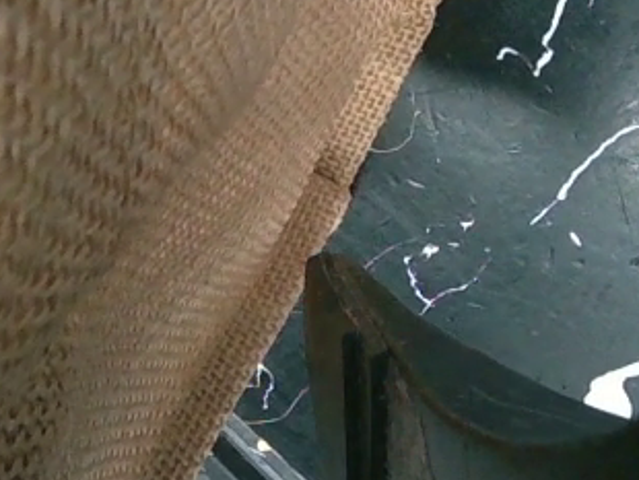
Can you tell how far point x=547, y=227 is from the camera? Around 8.1 inches.
Please give distance of point x=547, y=227 from point x=291, y=5. Around 4.6 inches.
Seen from the camera, which is farther off, point x=291, y=5 or point x=576, y=277? Point x=576, y=277.
how about point x=359, y=334, is it farther than 2 inches from the camera Yes.
Distance from camera: which is greater, point x=23, y=441 or point x=553, y=324? Point x=553, y=324.
